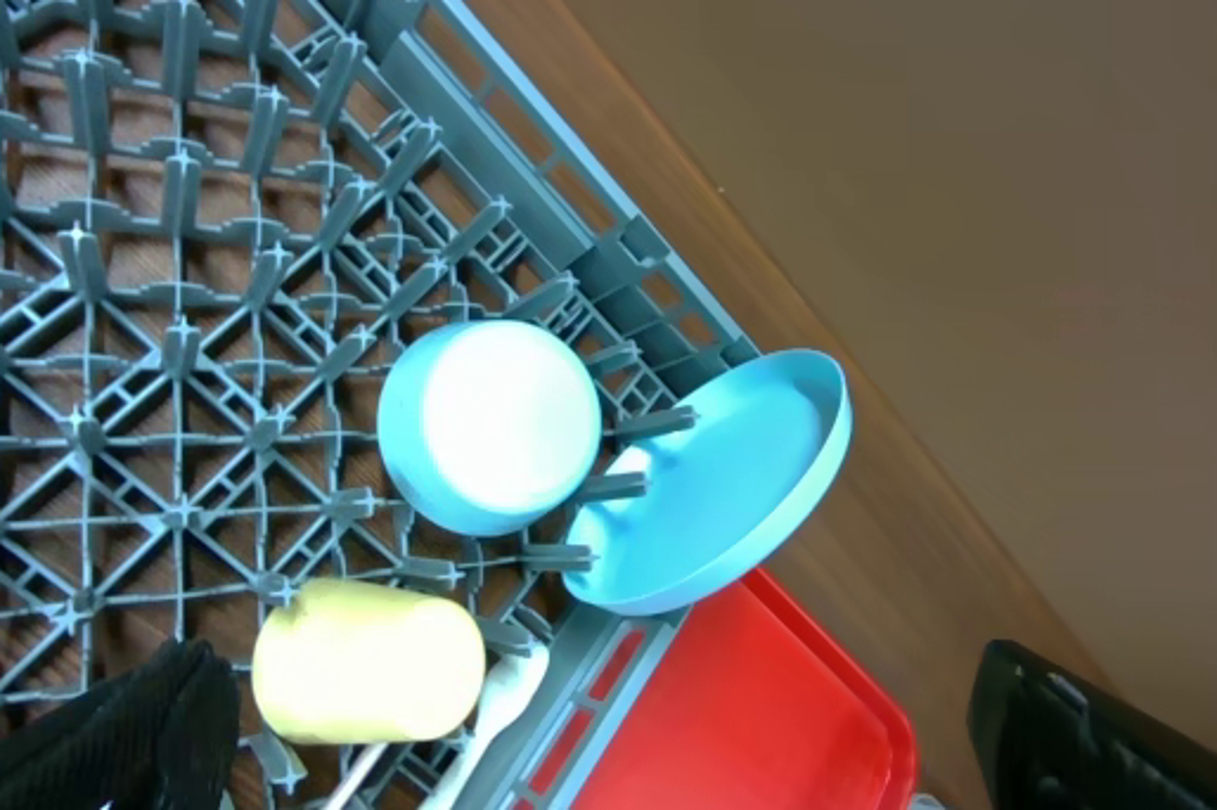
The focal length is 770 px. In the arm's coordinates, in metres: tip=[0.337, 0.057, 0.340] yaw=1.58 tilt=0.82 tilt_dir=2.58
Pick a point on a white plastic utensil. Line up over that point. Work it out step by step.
White plastic utensil: at (512, 683)
Going straight down, the gripper lands at: (280, 600)
Offset right in the image ≈ 0.131 m
Offset up in the image ≈ -0.047 m
Image right, in the arm's axes = (cos(yaw), sin(yaw)) = (cos(1.58), sin(1.58)) = (-0.009, 1.000)
Image up, in the arm's axes = (-sin(yaw), cos(yaw)) = (-1.000, -0.009)
Move = offset right × image right + offset up × image up = 0.131 × (-0.009, 1.000) + (-0.047) × (-1.000, -0.009) = (0.046, 0.131) m
New position = tip + move = (0.337, 0.057) + (0.046, 0.131) = (0.383, 0.188) m
Distance to move = √(0.046² + 0.131²) = 0.139 m
Lined up already (within 0.02 m)? 0.139 ≥ 0.02, so no
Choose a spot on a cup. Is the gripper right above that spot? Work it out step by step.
Cup: at (491, 427)
Going straight down, the gripper lands at: (280, 600)
Offset right in the image ≈ 0.089 m
Offset up in the image ≈ 0.081 m
Image right, in the arm's axes = (cos(yaw), sin(yaw)) = (cos(1.58), sin(1.58)) = (-0.009, 1.000)
Image up, in the arm's axes = (-sin(yaw), cos(yaw)) = (-1.000, -0.009)
Move = offset right × image right + offset up × image up = 0.089 × (-0.009, 1.000) + 0.081 × (-1.000, -0.009) = (-0.082, 0.088) m
New position = tip + move = (0.337, 0.057) + (-0.082, 0.088) = (0.255, 0.145) m
Distance to move = √((-0.082)² + 0.088²) = 0.120 m
Lined up (within 0.02 m)? 0.120 ≥ 0.02, so no
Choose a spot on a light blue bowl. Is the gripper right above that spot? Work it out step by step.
Light blue bowl: at (742, 470)
Going straight down, the gripper lands at: (280, 600)
Offset right in the image ≈ 0.215 m
Offset up in the image ≈ 0.065 m
Image right, in the arm's axes = (cos(yaw), sin(yaw)) = (cos(1.58), sin(1.58)) = (-0.009, 1.000)
Image up, in the arm's axes = (-sin(yaw), cos(yaw)) = (-1.000, -0.009)
Move = offset right × image right + offset up × image up = 0.215 × (-0.009, 1.000) + 0.065 × (-1.000, -0.009) = (-0.067, 0.214) m
New position = tip + move = (0.337, 0.057) + (-0.067, 0.214) = (0.270, 0.271) m
Distance to move = √((-0.067)² + 0.214²) = 0.224 m
Lined up (within 0.02 m)? 0.224 ≥ 0.02, so no
